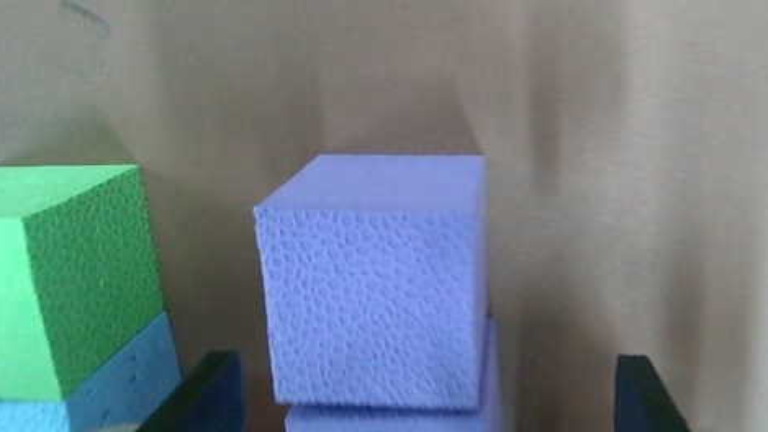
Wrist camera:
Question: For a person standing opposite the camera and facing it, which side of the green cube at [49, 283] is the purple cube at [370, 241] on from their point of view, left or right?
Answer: left

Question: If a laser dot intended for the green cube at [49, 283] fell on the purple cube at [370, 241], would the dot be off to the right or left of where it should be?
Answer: right

